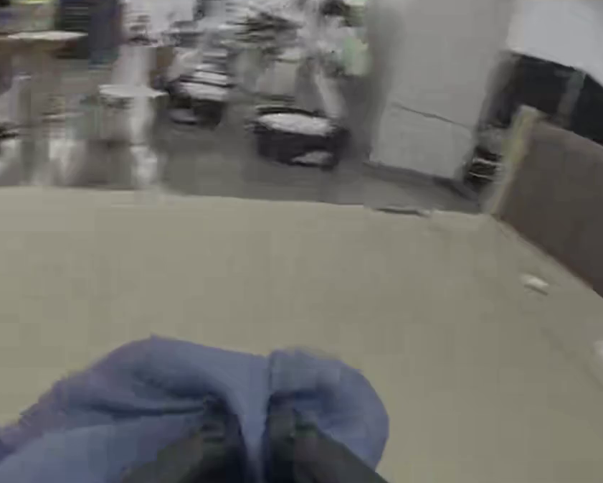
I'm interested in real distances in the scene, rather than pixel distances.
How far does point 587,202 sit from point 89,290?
118.2 centimetres

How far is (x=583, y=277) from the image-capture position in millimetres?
967

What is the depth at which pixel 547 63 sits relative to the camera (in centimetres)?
357.0

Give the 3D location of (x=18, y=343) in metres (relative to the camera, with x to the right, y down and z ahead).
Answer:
(-0.309, 0.116, 0.370)

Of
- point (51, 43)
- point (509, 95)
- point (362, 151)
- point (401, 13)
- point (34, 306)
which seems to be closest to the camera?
point (34, 306)

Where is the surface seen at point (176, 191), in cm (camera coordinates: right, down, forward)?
(-65.4, -26.6, 207.1)

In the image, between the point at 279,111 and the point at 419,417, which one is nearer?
the point at 419,417

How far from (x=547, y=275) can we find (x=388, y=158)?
2.461 metres

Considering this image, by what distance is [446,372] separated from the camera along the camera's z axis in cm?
52.4

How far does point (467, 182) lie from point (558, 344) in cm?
332.0

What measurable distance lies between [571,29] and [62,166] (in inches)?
290.87

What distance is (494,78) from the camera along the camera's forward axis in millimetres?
3111

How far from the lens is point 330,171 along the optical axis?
9.970 feet

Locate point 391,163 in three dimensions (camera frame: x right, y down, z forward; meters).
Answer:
(0.754, -0.633, 3.301)

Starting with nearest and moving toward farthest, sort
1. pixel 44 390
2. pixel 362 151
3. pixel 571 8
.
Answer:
pixel 44 390
pixel 362 151
pixel 571 8

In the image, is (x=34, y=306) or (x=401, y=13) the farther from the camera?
(x=401, y=13)

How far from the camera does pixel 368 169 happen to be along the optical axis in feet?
10.671

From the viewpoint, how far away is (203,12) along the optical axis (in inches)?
116.71

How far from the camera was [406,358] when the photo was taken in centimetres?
53.6

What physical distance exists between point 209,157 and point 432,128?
6.033ft

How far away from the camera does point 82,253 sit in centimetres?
55.4

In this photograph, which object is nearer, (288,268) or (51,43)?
(288,268)

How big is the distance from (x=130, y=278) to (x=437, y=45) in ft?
10.206
